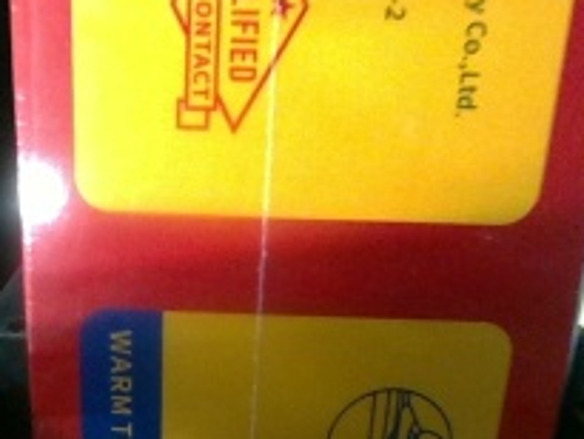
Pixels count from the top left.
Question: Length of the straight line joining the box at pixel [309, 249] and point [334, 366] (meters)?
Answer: 0.014

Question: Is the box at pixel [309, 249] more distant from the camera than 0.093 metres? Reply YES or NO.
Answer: NO.

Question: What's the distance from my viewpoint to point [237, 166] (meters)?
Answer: 0.065

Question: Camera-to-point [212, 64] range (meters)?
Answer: 0.062

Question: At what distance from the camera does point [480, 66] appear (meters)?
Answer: 0.065

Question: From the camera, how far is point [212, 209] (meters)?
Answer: 0.065

